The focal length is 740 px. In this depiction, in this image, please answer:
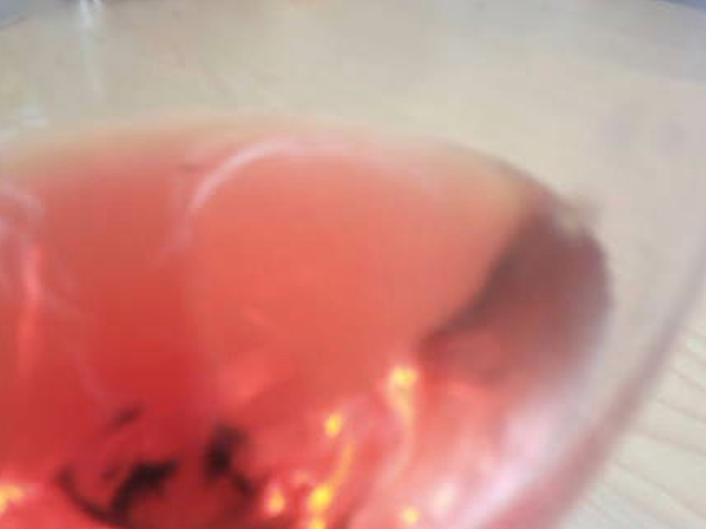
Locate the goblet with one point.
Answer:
(259, 384)

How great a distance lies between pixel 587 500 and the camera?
0.681 ft

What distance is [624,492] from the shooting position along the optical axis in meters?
0.209

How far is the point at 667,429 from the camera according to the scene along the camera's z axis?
0.230 meters

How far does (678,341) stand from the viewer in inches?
10.48

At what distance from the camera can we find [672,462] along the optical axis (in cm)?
21.9
